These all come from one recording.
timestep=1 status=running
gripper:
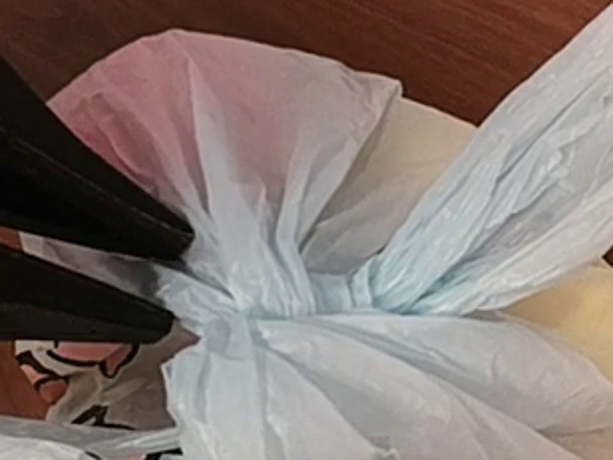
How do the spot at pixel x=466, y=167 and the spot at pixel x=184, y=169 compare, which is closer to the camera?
It looks like the spot at pixel x=466, y=167 is nearer.
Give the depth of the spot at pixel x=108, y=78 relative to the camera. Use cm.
Maybe 17.4 centimeters.
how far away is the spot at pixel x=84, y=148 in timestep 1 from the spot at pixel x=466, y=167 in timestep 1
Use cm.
7.5 centimeters or so.
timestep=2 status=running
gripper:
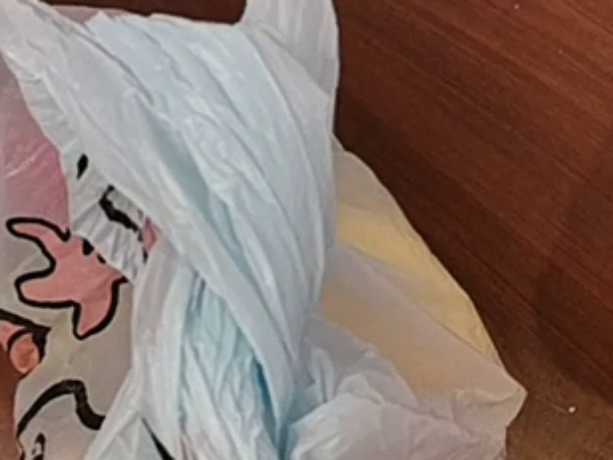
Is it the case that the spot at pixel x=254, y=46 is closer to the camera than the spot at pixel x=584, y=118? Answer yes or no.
Yes
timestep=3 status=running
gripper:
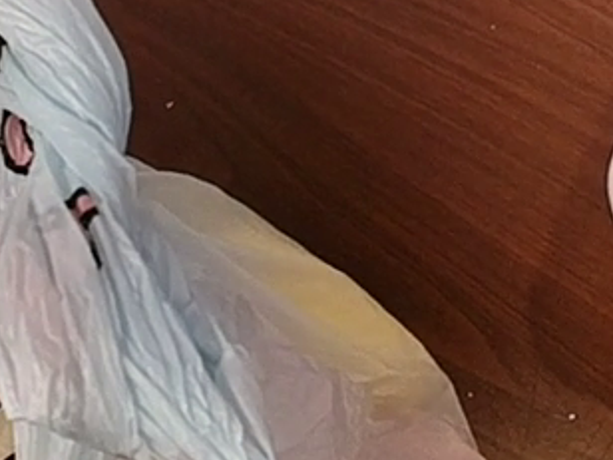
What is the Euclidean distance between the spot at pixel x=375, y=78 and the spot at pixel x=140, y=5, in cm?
~18.7 centimeters
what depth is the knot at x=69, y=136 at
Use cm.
Estimated at 13.0 centimeters.
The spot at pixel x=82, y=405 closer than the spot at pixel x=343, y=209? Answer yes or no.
Yes
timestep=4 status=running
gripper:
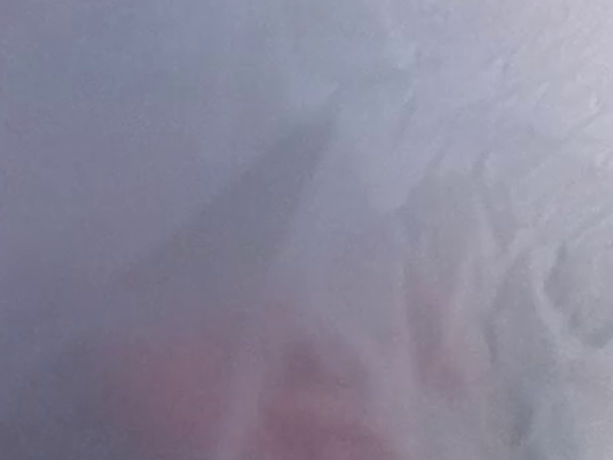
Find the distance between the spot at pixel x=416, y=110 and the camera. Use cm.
Around 18.1 centimeters.
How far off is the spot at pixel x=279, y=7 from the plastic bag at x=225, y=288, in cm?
About 8.3 centimeters apart.
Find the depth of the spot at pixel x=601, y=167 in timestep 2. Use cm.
It's about 32.5 centimeters away.
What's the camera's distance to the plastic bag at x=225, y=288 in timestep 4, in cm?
Approximately 16.7 centimeters.
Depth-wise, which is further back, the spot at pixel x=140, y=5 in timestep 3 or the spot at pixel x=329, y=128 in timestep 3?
The spot at pixel x=140, y=5 in timestep 3 sits farther back.
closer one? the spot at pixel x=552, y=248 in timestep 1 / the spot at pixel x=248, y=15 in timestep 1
That would be the spot at pixel x=552, y=248 in timestep 1.
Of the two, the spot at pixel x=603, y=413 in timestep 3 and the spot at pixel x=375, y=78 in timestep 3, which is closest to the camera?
Closer: the spot at pixel x=603, y=413 in timestep 3
